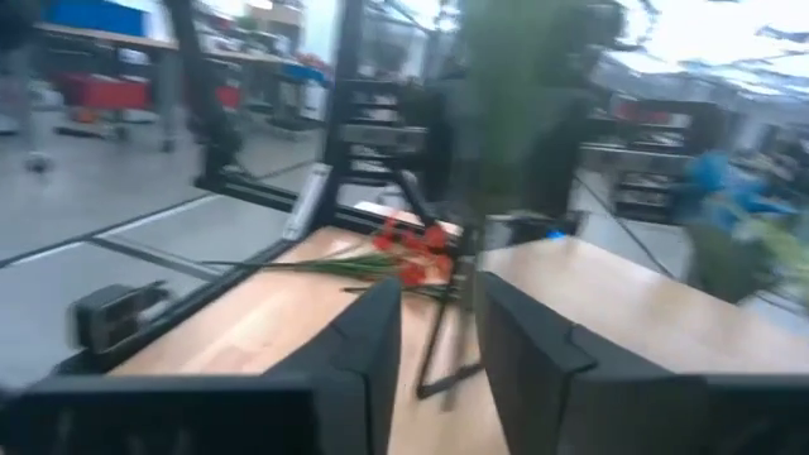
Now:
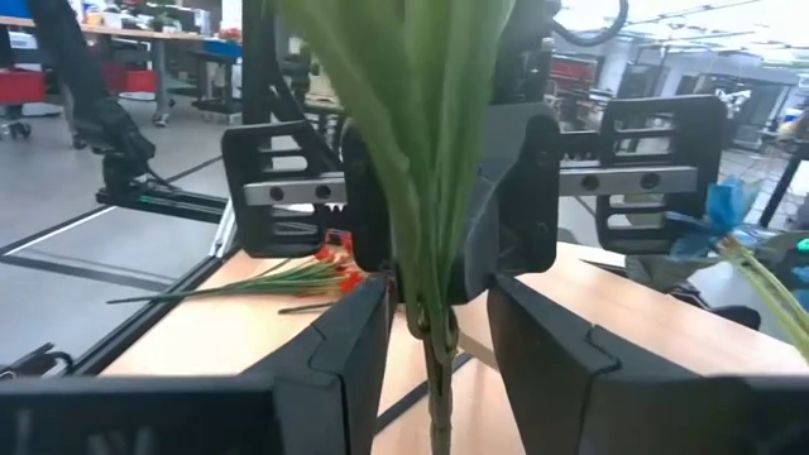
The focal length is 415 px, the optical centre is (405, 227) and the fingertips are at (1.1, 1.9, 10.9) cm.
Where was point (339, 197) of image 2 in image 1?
[415, 143]
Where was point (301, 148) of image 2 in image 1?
[395, 104]
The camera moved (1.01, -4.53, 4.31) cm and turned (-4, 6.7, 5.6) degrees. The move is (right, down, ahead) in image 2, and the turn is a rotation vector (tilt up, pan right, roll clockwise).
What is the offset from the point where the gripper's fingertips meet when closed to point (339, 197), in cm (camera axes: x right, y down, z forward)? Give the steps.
In image 1: (415, 143)
Lens distortion: small
Corrected for the turn = (415, 143) rotated by (4, -6.7, -5.6) degrees = (356, 114)
Shift in y = 114 - 197 = -83 px
Pixels from centre = 114 - 227 = -113 px
Depth = (focal length × move down - pixels from centre × move ahead) / shift = (415 × (-4.53) - (-113) × 4.31) / (-83) = (-1879.95 - (-487.03)) / (-83) = -1392.92 / (-83) = 16.8 cm
Right of the camera = (x - centre x) × depth / focal length = (339 - 405) × 16.8 / 415 = -2.7 cm
Down from the camera = (y - centre y) × depth / focal length = (197 - 227) × 16.8 / 415 = -1.2 cm
Offset = (right, down, depth) - fingertips = (-2.7, -1.2, 16.8) - (1.1, 1.9, 10.9) = (-3.8, -3.1, 5.9) cm
Between the fingers? no
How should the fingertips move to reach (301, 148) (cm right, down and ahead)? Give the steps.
In image 1: (395, 104)
Lens distortion: small
Corrected for the turn = (395, 104) rotated by (4, -6.7, -5.6) degrees = (331, 74)
Shift in y = 74 - 148 = -74 px
Pixels from centre = 74 - 227 = -153 px
Depth = (focal length × move down - pixels from centre × move ahead) / shift = (415 × (-4.53) - (-153) × 4.31) / (-74) = (-1879.95 - (-659.43)) / (-74) = -1220.52 / (-74) = 16.5 cm
Right of the camera = (x - centre x) × depth / focal length = (301 - 405) × 16.5 / 415 = -4.1 cm
Down from the camera = (y - centre y) × depth / focal length = (148 - 227) × 16.5 / 415 = -3.1 cm
Offset = (right, down, depth) - fingertips = (-4.1, -3.1, 16.5) - (1.1, 1.9, 10.9) = (-5.2, -5.0, 5.6) cm
Between the fingers? no
